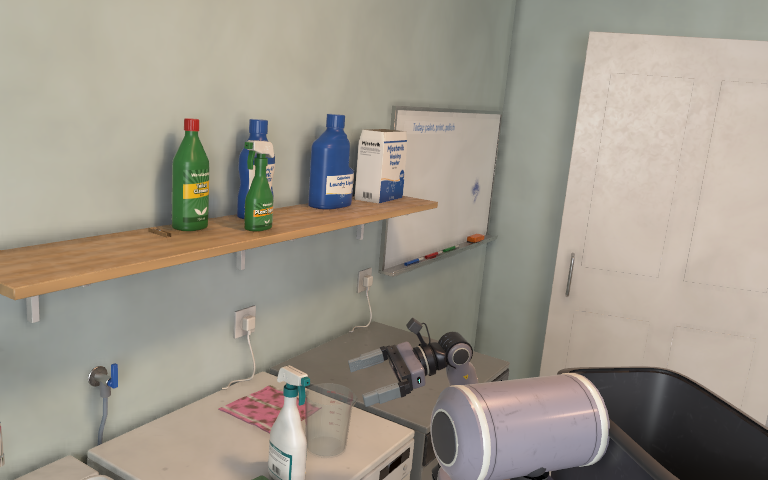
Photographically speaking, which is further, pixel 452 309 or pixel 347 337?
pixel 452 309

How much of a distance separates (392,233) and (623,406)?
150.6cm

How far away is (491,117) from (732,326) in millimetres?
1406

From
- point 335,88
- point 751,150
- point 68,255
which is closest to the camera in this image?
point 68,255

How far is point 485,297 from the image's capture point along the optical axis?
11.382ft

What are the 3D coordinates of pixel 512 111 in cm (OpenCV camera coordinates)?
(64.2, -64.2, 324.0)

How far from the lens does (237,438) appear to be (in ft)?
5.342

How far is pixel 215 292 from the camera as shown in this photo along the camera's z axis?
180.4 centimetres

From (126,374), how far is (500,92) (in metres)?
2.269

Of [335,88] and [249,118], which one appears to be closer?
[249,118]

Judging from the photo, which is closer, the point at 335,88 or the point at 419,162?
the point at 335,88

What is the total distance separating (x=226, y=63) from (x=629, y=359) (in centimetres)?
215.1

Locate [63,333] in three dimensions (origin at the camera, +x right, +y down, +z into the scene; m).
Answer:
(-0.708, 0.207, 1.432)

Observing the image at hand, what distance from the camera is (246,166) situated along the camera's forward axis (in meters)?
1.710

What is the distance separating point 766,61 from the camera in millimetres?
2514

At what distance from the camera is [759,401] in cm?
276.3

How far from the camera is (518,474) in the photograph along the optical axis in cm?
86.8

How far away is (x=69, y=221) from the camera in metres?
1.394

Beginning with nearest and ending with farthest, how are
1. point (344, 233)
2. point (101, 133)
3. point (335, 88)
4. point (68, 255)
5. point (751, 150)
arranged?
point (68, 255), point (101, 133), point (335, 88), point (344, 233), point (751, 150)

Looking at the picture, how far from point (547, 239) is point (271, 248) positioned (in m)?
1.719

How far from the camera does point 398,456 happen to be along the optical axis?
167.8 centimetres

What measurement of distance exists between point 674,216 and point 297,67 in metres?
1.722

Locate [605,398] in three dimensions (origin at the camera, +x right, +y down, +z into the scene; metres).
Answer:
(0.378, 0.271, 1.107)
